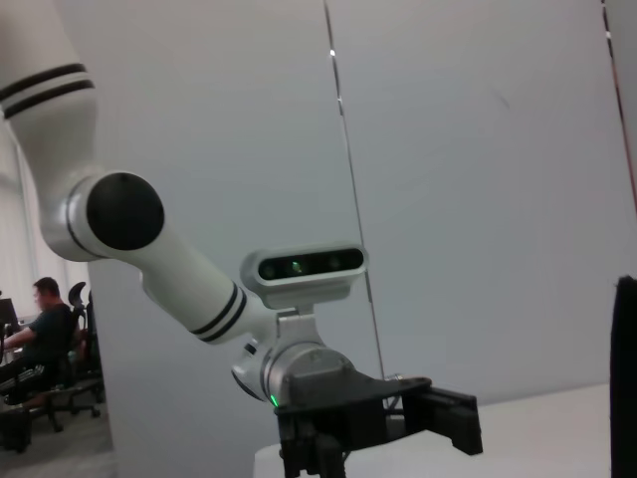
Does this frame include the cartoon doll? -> no
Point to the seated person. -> (40, 334)
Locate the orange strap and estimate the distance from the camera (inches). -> The camera can't see the orange strap from here.
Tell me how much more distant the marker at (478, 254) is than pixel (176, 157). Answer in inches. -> The camera can't see the marker from here.
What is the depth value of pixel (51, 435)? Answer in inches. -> From the viewpoint of this photo, pixel (51, 435) is 152.3 inches away.
